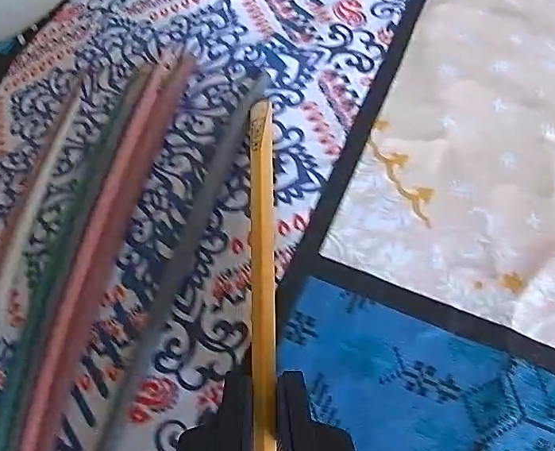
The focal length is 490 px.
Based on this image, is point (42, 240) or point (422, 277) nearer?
point (422, 277)

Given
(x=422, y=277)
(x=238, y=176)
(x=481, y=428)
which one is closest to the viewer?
(x=481, y=428)

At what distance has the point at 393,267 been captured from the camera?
0.476 feet

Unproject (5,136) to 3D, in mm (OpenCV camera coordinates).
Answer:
(-119, -41, 190)

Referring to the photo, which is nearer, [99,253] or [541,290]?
[541,290]

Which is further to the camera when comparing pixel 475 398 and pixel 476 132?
pixel 476 132

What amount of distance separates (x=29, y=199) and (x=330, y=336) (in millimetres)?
125

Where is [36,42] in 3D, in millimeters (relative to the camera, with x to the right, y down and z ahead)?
(-120, -95, 215)

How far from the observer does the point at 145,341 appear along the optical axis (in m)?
0.145

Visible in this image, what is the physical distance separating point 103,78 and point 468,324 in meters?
0.172

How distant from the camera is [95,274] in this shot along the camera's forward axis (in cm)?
15.3

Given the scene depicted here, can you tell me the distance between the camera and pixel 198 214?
16.1 cm

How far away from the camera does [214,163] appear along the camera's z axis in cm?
16.8

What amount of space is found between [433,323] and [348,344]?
0.084ft

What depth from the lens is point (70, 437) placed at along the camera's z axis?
5.28 inches

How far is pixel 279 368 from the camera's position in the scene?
0.136 metres

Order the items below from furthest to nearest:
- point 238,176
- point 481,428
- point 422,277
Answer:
point 238,176
point 422,277
point 481,428

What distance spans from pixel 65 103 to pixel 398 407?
0.574 ft

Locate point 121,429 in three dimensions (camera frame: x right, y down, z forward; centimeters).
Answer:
(-4.7, 6.1, 13.4)

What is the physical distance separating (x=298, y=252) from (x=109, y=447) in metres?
0.084

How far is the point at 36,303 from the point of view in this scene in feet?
0.501

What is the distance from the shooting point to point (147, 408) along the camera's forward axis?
136 mm

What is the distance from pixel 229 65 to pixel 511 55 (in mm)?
114
